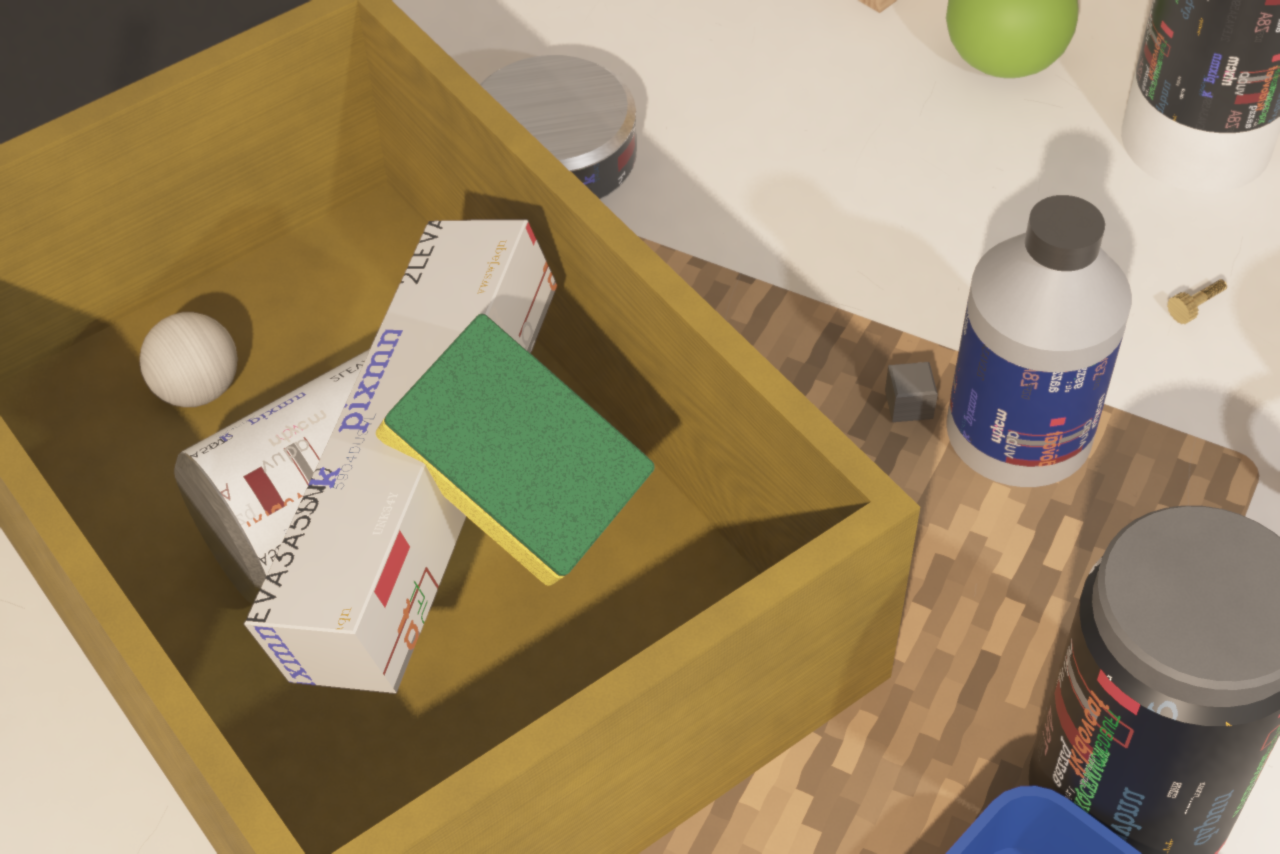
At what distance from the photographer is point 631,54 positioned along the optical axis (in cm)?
102.7

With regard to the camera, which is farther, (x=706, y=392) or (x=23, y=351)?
(x=23, y=351)

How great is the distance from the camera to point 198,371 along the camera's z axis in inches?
33.38

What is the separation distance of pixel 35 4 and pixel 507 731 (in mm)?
1561

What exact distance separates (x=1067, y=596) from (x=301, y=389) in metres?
0.33

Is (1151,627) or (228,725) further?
(228,725)

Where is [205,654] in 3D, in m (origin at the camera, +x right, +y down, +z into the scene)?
(-0.181, 0.095, 0.795)

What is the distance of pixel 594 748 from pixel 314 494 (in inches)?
5.74

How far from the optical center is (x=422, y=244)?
2.565 feet

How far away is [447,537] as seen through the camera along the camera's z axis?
721 mm

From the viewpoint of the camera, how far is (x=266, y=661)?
79.3cm

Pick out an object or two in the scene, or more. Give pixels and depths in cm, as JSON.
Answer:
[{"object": "sponge", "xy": [516, 449], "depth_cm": 70.5}, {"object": "jar", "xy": [1169, 681], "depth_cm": 62.2}]

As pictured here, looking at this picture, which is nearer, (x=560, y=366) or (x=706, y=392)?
(x=706, y=392)

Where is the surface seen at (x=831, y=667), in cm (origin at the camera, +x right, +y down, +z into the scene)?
(7.4, 9.3, 74.0)

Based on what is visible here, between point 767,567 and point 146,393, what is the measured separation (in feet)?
0.99

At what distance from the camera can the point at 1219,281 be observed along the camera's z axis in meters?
0.91

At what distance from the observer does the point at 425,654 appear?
2.604ft

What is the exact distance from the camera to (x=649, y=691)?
2.136 feet
